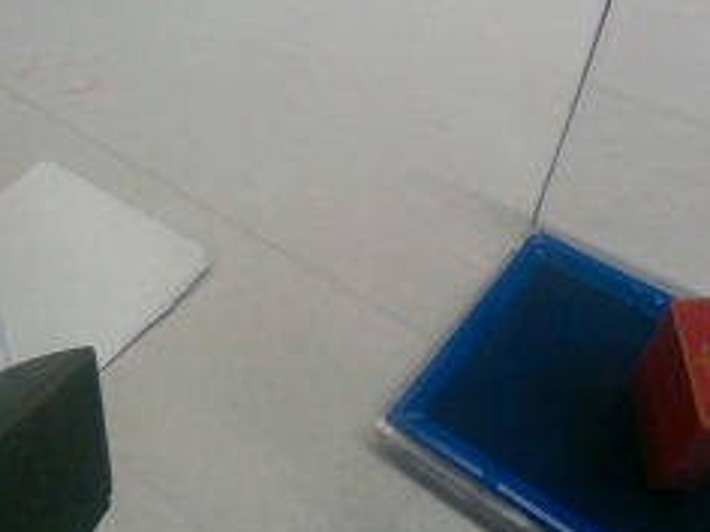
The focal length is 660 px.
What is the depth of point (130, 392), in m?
0.221
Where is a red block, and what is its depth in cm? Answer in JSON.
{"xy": [690, 395], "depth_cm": 14.1}
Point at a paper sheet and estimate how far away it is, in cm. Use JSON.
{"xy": [58, 275], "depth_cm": 25.1}
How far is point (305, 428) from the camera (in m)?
0.206
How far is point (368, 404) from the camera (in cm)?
20.8
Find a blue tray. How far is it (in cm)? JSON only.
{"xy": [512, 413], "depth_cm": 18.5}
